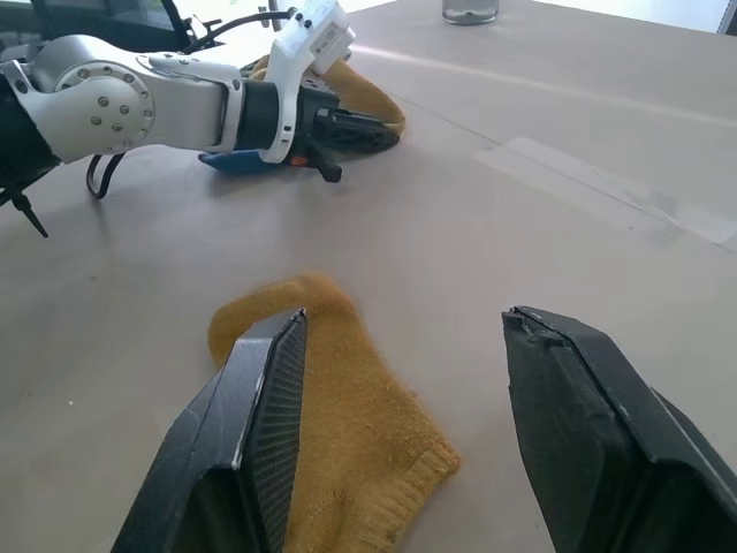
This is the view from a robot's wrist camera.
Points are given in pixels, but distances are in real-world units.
- Measure the straight-line distance from point column 130, row 467 to point column 593, row 165. Use a full sentence.
- From point column 130, row 467 to point column 593, row 165 it is 356 mm.
- How do point column 130, row 467 and point column 199, row 241 compare, which is closer to the camera? Use a full sentence.
- Between point column 130, row 467 and point column 199, row 241, the lens is nearest to point column 130, row 467.
- Please tell me the depth of point column 593, row 165 as seen from the camera. Use a full sentence.
- The distance from the camera to point column 593, row 165 is 342 mm.
- I want to know how far point column 227, row 221 is from the camera. Use a full sentence.
- Point column 227, row 221 appears at a camera distance of 333 mm.
- I'm trying to tell which is farther from the camera, point column 576, row 188 or point column 130, row 100. Use a full sentence.
- Looking at point column 576, row 188 and point column 130, row 100, the one further back is point column 576, row 188.
- What distance is point column 23, row 423 from the camera at? Use a full sentence.
- The distance from the camera to point column 23, row 423 is 220 mm.
